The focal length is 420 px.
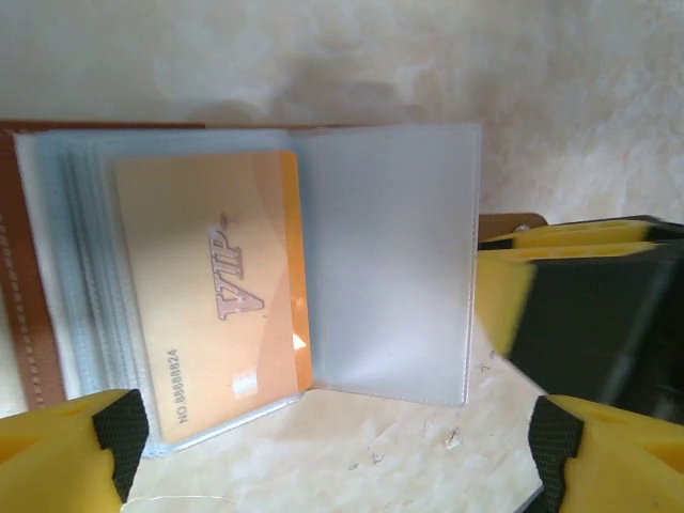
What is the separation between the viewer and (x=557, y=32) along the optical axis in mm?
243

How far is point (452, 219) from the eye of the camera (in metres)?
0.136

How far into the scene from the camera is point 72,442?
7.0 cm

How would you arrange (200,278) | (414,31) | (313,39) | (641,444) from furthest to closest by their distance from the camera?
1. (414,31)
2. (313,39)
3. (200,278)
4. (641,444)

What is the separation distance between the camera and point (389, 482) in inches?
8.64

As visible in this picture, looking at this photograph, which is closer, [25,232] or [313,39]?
[25,232]

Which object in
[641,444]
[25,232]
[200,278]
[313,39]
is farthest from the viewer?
[313,39]

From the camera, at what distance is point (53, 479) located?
0.066 metres

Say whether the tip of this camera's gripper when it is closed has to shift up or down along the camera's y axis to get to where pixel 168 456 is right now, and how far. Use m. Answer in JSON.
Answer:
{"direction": "down", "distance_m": 0.034}

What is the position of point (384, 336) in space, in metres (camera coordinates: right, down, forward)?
(0.018, 0.027, 0.152)

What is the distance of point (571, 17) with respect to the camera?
0.249 meters

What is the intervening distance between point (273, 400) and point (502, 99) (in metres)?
0.191

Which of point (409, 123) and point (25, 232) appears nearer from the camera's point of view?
point (25, 232)

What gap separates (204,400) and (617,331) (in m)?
0.127

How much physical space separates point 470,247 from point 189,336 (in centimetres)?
9.3

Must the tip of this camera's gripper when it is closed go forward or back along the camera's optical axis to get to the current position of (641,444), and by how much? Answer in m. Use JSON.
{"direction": "back", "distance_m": 0.024}

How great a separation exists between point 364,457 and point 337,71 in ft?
0.577

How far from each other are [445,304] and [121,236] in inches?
4.00

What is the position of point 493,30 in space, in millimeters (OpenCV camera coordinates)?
(80, -116, 210)

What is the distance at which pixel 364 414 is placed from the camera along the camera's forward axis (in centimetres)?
20.0

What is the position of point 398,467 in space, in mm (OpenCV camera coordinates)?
(34, 110, 222)

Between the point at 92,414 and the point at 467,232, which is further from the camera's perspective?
the point at 467,232

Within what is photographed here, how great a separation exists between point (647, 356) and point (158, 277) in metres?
0.144

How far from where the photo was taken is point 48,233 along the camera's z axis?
0.104m

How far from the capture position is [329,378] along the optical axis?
16.6cm

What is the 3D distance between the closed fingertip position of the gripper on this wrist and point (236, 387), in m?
0.058

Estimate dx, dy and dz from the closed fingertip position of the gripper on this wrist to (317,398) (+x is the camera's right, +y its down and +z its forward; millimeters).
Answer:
(-8, 25, 87)
